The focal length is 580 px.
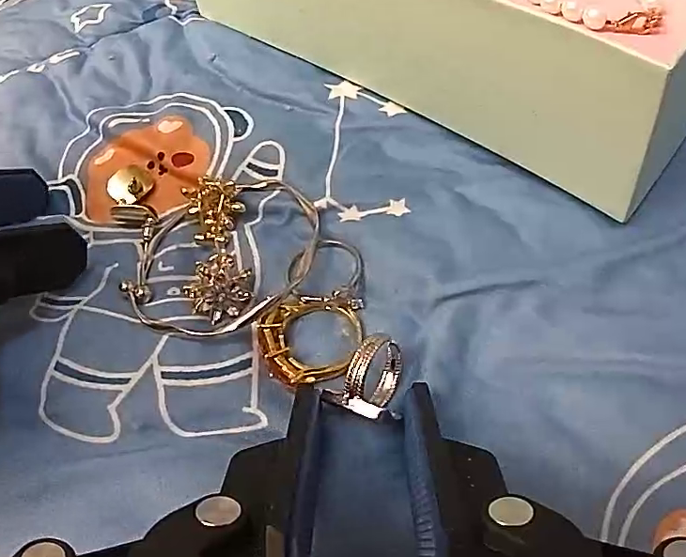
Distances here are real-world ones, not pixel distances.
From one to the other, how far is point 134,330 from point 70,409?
26 millimetres

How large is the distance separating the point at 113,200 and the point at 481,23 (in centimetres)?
11.7

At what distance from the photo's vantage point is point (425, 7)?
137 millimetres

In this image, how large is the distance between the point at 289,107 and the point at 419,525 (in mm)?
135

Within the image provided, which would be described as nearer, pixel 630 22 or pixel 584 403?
pixel 584 403

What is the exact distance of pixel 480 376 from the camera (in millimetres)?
124

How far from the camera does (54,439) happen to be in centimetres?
11.9

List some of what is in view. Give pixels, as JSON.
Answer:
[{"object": "gold ring", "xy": [304, 346]}, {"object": "silver ring", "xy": [377, 374]}]

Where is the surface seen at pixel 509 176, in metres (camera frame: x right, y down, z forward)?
(0.046, -0.028, 0.154)

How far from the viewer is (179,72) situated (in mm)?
201

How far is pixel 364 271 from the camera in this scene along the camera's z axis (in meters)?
0.142

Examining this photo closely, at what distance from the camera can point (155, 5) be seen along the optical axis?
0.239 metres

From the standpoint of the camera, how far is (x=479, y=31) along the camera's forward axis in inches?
5.10

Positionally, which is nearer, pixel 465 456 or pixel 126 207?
pixel 465 456

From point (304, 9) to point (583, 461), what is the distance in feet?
0.511

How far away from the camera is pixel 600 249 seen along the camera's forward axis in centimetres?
13.6

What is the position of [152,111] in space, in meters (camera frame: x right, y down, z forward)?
(-0.067, -0.058, 0.189)

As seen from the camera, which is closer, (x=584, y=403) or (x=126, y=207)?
(x=584, y=403)
